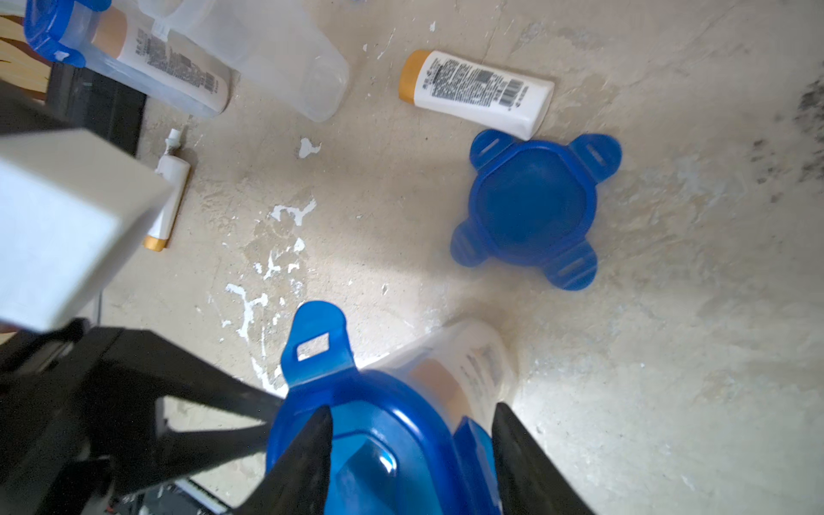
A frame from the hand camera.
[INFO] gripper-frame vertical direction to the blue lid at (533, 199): up
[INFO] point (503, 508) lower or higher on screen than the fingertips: lower
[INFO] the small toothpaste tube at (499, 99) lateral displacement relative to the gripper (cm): 6.1 to the right
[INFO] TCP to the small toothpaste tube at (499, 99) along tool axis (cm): 16.8
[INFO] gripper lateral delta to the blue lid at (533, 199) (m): 0.088 to the right
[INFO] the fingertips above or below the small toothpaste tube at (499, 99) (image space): below
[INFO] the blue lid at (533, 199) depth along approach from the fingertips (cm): 14.4
